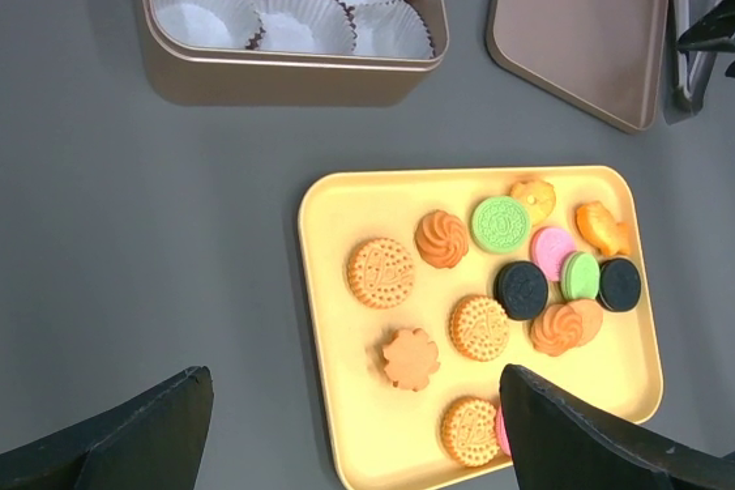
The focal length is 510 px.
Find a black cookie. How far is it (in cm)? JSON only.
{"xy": [520, 280], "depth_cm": 38.8}
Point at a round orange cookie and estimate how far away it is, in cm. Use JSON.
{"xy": [479, 331], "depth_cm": 37.2}
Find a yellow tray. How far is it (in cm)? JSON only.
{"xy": [389, 456], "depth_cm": 34.8}
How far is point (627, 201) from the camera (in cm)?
44.4
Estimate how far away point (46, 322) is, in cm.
27.8
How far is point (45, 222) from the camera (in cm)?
28.1
